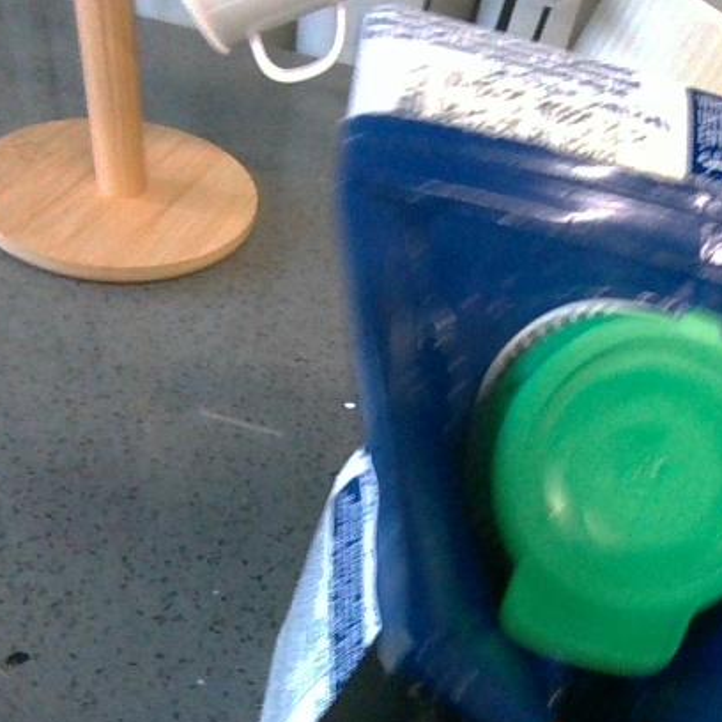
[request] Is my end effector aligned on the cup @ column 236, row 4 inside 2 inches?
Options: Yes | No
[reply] No
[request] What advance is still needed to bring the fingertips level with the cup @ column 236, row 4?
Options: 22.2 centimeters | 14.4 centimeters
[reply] 22.2 centimeters
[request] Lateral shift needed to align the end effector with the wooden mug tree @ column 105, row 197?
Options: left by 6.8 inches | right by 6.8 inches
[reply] left by 6.8 inches
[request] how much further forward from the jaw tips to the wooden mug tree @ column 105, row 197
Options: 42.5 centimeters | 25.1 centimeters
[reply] 25.1 centimeters
